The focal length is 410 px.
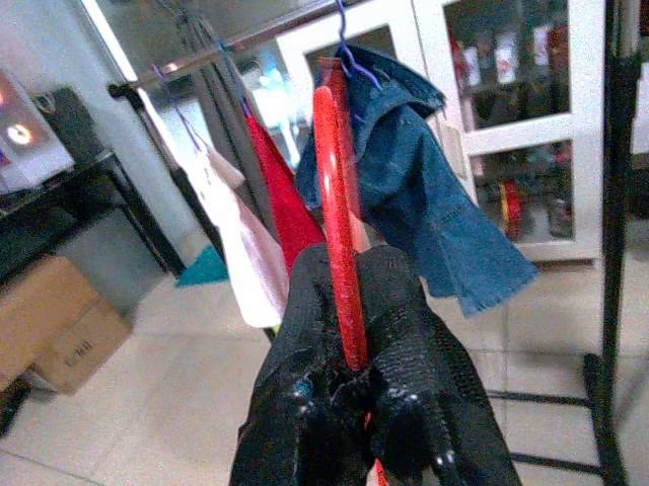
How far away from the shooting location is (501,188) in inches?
45.47

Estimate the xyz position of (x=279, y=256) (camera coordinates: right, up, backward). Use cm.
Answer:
(-7.8, -3.3, -68.1)

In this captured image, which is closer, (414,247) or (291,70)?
(414,247)

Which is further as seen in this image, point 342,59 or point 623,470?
point 623,470

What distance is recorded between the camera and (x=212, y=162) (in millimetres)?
641

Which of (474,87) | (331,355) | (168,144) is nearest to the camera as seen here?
(331,355)

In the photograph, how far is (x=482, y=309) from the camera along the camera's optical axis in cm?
49.5

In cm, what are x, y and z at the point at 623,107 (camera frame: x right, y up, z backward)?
(35.0, 15.2, -48.4)

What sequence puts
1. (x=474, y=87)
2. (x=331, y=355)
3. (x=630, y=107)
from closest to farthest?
(x=331, y=355) < (x=630, y=107) < (x=474, y=87)

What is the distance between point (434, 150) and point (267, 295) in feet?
1.114

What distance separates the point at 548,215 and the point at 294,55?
835mm

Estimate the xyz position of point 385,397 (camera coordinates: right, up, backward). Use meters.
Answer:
(0.009, -0.023, -0.059)

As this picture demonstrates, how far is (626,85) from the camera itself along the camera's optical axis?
46.7cm

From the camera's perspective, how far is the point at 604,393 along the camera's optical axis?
0.786m

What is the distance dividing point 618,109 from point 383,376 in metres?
0.572

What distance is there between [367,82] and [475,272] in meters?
0.281

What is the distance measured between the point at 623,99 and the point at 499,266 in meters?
0.240

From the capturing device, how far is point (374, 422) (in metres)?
0.060

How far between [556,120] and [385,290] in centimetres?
112.0

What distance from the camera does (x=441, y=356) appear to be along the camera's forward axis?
0.201 feet

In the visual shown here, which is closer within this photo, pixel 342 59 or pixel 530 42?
pixel 342 59

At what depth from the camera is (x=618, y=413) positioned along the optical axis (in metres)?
0.884

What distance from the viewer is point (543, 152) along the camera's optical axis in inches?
41.71
